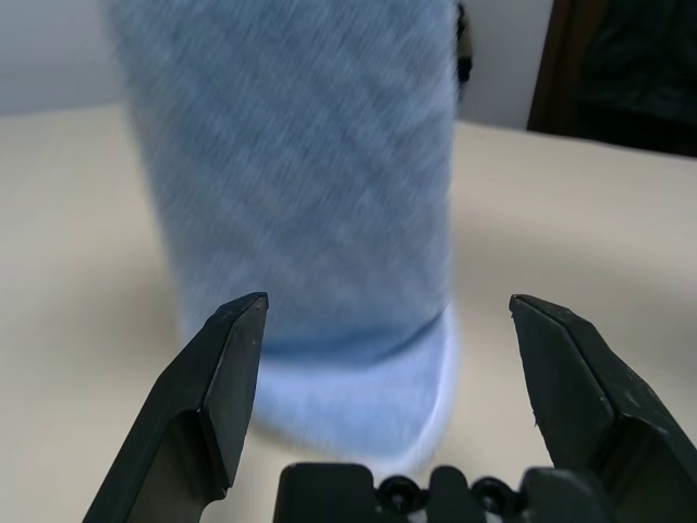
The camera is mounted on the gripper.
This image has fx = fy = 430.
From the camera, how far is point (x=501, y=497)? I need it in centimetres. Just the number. 6.1
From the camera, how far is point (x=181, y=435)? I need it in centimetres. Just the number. 6.9
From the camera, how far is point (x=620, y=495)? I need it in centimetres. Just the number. 7.5
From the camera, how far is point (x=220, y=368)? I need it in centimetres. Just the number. 7.9
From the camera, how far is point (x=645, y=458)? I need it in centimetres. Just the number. 7.0
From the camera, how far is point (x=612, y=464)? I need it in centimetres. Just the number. 7.5
